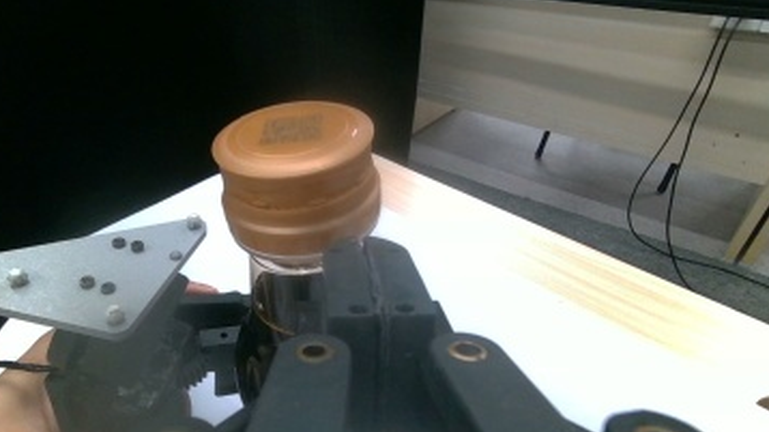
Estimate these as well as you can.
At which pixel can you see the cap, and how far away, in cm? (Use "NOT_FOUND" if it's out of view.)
x=295, y=166, 11.0 centimeters

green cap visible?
no

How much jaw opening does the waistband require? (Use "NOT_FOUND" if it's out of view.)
NOT_FOUND

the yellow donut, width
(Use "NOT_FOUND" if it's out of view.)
NOT_FOUND

